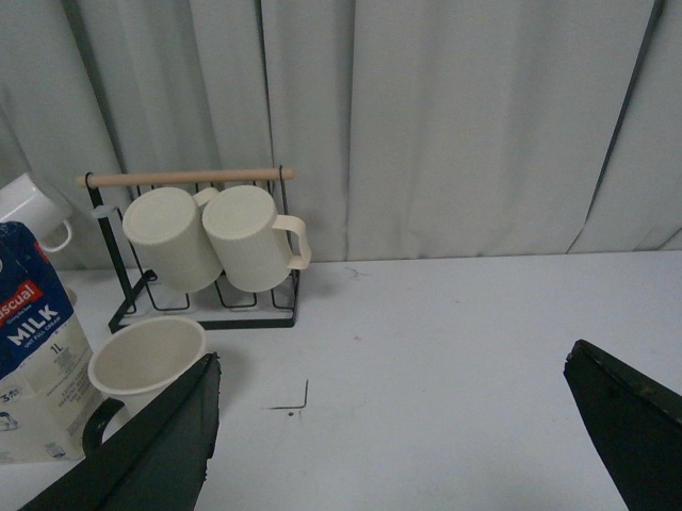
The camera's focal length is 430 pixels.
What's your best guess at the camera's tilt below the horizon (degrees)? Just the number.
30
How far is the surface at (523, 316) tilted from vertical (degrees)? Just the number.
90
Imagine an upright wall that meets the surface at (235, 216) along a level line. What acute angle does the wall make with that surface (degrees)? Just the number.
63
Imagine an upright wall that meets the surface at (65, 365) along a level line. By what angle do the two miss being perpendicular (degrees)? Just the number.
89
